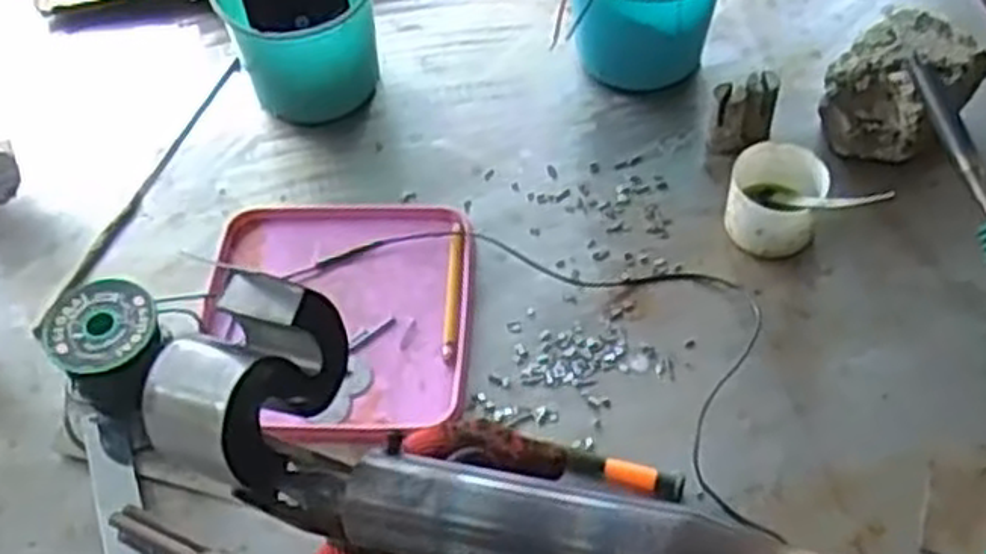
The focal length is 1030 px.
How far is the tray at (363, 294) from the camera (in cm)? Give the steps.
Endpoints: (213, 258), (474, 258)
Actual size ≈ 18.2 cm
Apparent size = 474 − 213 = 261 px
Depth = focal length × actual size ÷ apparent size = 1030 × 18.2 ÷ 261 = 71.8 cm
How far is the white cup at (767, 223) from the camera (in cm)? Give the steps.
Endpoints: (775, 141), (775, 258)
Actual size ≈ 8.4 cm
Apparent size = 258 − 141 = 117 px
Depth = focal length × actual size ÷ apparent size = 1030 × 8.4 ÷ 117 = 73.9 cm
